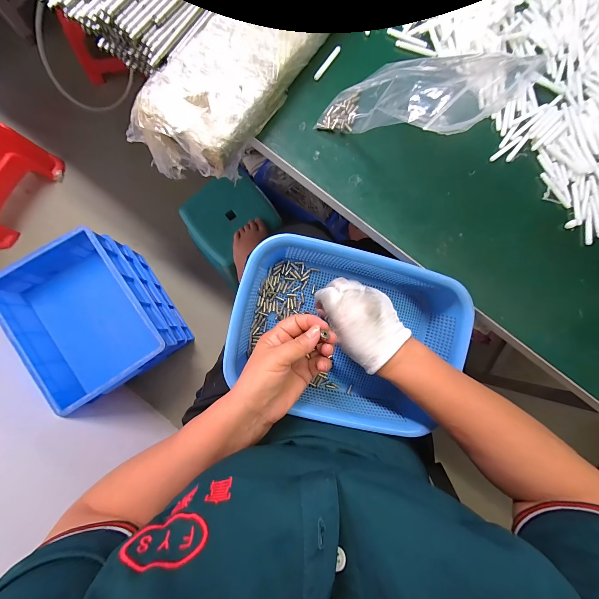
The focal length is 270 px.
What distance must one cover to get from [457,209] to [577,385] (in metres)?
0.265

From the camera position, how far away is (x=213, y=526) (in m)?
0.167

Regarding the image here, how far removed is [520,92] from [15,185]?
1.445m

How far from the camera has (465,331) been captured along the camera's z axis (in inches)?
13.24

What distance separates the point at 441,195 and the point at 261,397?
34.1cm

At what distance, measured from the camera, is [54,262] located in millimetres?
751

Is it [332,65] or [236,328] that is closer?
[236,328]

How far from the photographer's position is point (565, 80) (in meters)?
0.383

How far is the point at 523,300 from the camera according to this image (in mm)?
345

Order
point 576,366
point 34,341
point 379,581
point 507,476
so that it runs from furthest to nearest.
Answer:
point 34,341
point 576,366
point 507,476
point 379,581

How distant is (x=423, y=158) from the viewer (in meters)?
0.356

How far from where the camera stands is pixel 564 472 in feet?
0.801

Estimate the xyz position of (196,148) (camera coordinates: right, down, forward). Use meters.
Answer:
(-0.115, -0.168, 0.296)

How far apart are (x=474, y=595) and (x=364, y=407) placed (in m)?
0.227

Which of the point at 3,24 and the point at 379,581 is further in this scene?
the point at 3,24

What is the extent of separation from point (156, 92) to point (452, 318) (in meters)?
0.446

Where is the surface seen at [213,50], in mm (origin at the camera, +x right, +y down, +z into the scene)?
(-100, -289, 309)

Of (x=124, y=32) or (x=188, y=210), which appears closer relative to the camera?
(x=124, y=32)

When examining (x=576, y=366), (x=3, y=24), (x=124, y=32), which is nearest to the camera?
(x=124, y=32)

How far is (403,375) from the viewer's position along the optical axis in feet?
0.980

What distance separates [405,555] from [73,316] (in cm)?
97.5

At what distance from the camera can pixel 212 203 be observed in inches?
30.16

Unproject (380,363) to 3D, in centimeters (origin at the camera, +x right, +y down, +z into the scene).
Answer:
(9.3, 7.3, 30.6)
